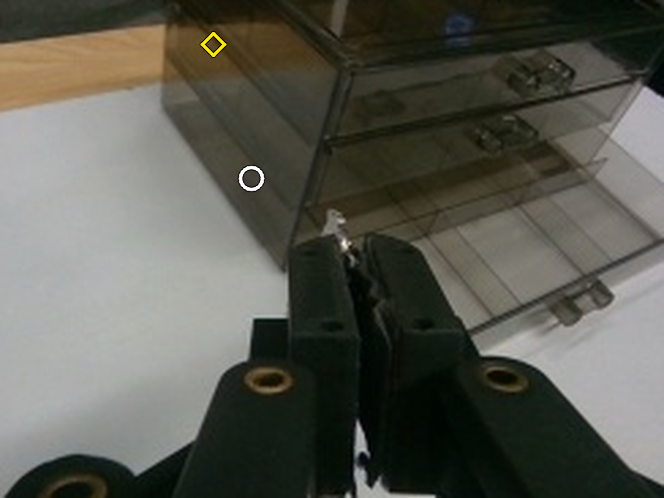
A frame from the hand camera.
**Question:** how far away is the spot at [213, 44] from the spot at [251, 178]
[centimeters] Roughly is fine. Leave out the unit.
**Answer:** 6

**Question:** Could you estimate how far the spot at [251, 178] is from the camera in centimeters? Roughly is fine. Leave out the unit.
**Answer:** 27

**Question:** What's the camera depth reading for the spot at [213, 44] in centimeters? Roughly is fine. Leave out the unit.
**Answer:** 26

